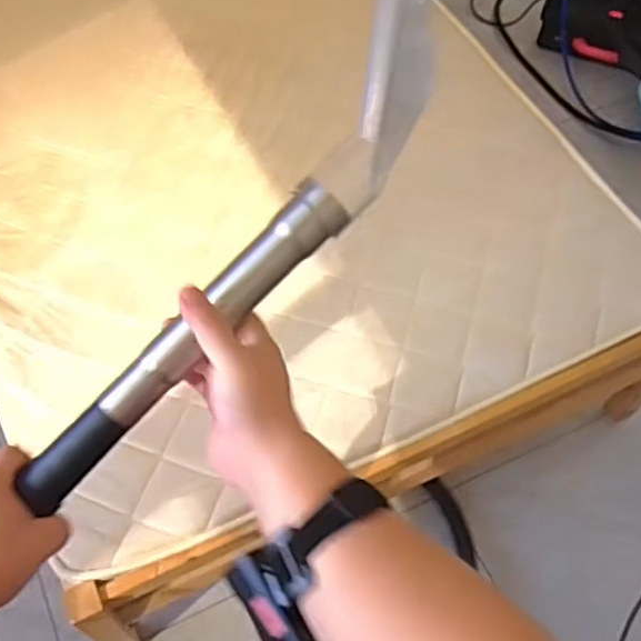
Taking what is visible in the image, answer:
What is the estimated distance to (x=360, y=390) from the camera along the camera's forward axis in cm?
115.8

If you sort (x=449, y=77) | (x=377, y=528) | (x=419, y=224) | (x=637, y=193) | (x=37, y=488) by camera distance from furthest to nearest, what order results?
(x=637, y=193), (x=449, y=77), (x=419, y=224), (x=37, y=488), (x=377, y=528)

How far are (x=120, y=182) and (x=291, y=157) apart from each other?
1.136ft

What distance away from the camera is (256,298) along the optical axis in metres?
0.49

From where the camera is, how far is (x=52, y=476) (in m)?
0.47

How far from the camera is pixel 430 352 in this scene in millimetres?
1210

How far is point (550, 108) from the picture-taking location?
2.17 metres

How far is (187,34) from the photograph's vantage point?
1.60 meters

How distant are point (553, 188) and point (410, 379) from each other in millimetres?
533

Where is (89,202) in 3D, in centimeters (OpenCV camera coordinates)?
(-43.9, -22.3, 134.3)

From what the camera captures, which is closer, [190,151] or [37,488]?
[37,488]

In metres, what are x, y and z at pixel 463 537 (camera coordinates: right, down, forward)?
(0.272, 0.414, 1.379)

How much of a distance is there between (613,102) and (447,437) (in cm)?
137.9

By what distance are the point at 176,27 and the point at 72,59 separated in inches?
9.70

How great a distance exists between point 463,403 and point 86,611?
2.148 feet

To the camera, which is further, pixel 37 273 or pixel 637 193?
pixel 637 193

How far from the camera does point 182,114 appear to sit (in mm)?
1481

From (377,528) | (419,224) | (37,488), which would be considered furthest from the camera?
(419,224)

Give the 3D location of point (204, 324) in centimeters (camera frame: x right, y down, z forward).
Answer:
(-7.2, 0.3, 44.0)

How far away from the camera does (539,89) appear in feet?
7.28

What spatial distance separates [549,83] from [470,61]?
0.71 meters

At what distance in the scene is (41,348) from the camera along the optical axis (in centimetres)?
117.4

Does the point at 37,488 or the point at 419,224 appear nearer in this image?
the point at 37,488
